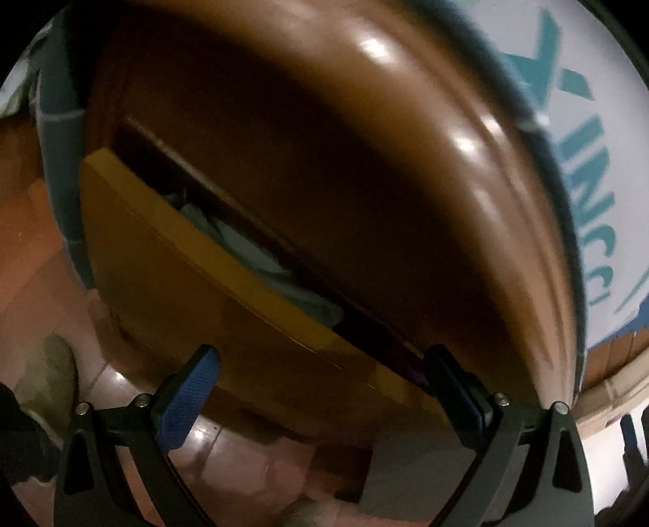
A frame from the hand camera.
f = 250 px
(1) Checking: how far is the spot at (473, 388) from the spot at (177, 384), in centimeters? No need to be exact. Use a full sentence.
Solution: Measured point to point, the spot at (473, 388) and the spot at (177, 384) are 12 centimeters apart.
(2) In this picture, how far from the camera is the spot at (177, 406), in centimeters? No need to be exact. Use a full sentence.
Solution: The distance from the camera to the spot at (177, 406) is 7 centimeters.
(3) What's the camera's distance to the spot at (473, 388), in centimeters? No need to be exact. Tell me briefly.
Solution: The depth at the spot at (473, 388) is 8 centimeters.
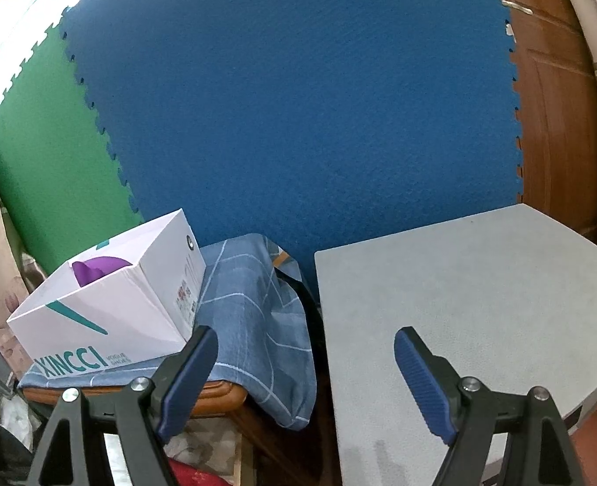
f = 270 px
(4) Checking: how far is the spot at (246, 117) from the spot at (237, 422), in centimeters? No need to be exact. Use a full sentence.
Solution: Measured point to point, the spot at (246, 117) and the spot at (237, 422) are 51 centimeters apart.
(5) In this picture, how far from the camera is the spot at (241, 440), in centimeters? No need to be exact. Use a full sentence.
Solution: The distance from the camera to the spot at (241, 440) is 29 centimeters.
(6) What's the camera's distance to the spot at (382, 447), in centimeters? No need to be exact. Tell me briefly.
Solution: The depth at the spot at (382, 447) is 15 centimeters.
